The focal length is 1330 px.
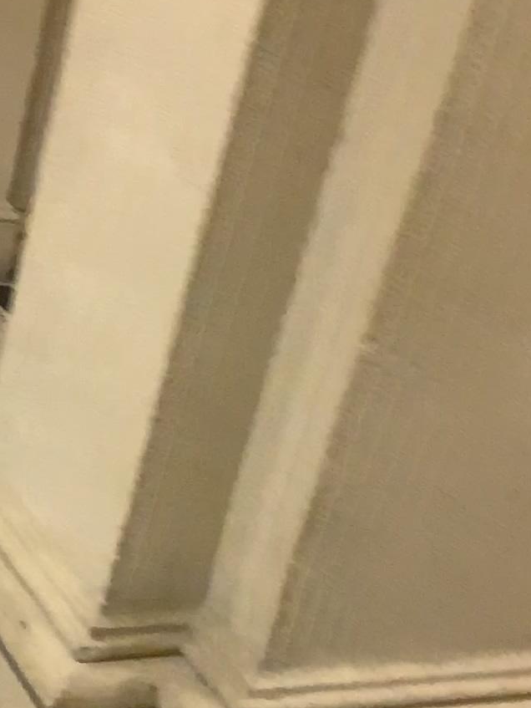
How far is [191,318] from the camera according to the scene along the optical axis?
1.87 metres

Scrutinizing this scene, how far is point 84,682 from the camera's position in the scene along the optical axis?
1.93 metres

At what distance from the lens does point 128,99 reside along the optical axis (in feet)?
6.53

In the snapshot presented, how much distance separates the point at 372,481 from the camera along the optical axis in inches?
76.2

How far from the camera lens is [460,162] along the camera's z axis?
5.85ft

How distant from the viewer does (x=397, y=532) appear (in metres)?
2.01

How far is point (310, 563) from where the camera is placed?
1.94 meters

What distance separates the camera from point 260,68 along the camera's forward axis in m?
1.78

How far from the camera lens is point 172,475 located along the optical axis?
6.43 feet

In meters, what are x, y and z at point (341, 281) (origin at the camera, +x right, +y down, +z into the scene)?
(0.10, -0.10, 1.84)
